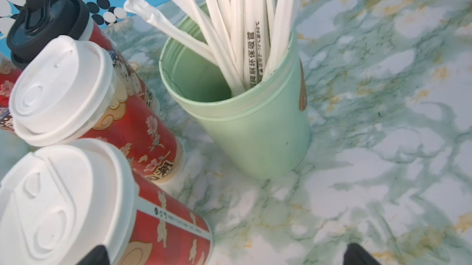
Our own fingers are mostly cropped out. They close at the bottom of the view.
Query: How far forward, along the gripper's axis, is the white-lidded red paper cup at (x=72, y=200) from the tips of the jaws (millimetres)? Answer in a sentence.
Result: The remaining forward travel before the fingers are even with the white-lidded red paper cup at (x=72, y=200) is 39 millimetres.
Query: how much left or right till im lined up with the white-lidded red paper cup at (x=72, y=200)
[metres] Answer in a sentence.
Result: Seen from the wrist camera, the white-lidded red paper cup at (x=72, y=200) is offset from the fingertips by 0.08 metres to the left.
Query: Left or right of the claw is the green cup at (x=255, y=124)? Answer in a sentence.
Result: To center on the green cup at (x=255, y=124), the arm must translate right.
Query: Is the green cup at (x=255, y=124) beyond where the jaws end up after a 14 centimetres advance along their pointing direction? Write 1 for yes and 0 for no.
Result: 0
